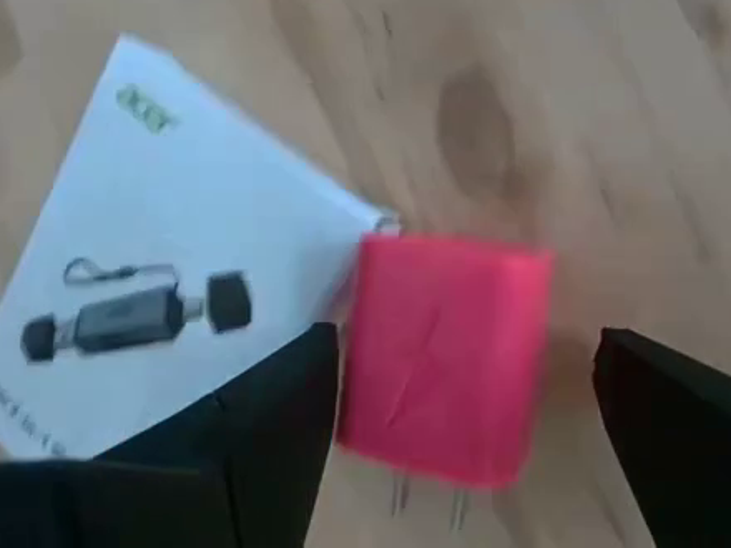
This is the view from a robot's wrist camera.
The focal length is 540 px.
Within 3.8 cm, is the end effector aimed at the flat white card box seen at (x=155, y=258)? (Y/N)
N
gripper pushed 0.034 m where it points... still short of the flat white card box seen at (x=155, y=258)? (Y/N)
N
